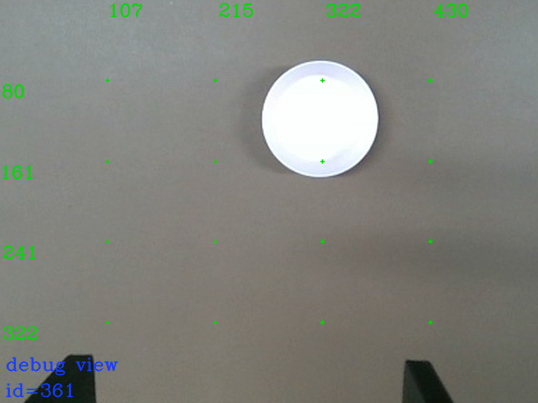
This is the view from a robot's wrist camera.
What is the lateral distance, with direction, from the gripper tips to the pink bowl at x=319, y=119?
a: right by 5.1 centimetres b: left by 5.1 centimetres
a
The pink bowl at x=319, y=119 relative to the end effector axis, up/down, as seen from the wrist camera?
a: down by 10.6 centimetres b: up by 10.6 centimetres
b
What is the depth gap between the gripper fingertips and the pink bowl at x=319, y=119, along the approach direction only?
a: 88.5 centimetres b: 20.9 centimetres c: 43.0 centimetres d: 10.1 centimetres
c
